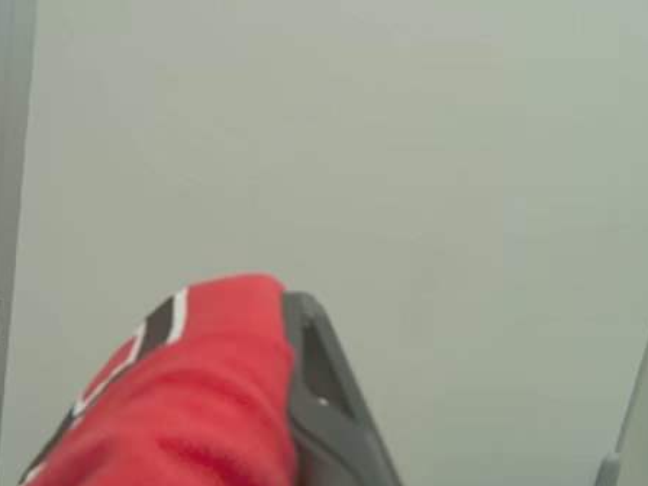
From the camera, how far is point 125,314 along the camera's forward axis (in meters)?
0.65

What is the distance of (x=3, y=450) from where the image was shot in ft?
2.03

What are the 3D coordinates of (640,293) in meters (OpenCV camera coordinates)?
(0.457, 0.075, 1.084)

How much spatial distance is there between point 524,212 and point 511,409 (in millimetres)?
278

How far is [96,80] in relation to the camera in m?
0.59

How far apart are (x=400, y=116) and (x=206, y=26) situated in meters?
0.24

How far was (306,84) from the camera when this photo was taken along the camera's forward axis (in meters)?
0.70

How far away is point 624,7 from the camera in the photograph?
92.0cm

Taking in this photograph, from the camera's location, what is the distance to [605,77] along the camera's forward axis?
93.0cm

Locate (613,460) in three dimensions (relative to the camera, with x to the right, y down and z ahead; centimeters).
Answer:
(45.3, 34.1, 113.8)

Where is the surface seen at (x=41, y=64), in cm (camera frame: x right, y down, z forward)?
(-22.7, -14.4, 56.5)

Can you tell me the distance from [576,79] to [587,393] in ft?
1.52

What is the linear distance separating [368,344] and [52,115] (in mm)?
430

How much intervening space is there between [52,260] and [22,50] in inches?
6.87

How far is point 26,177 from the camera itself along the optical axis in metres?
0.58

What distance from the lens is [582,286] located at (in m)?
1.01

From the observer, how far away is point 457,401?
930mm
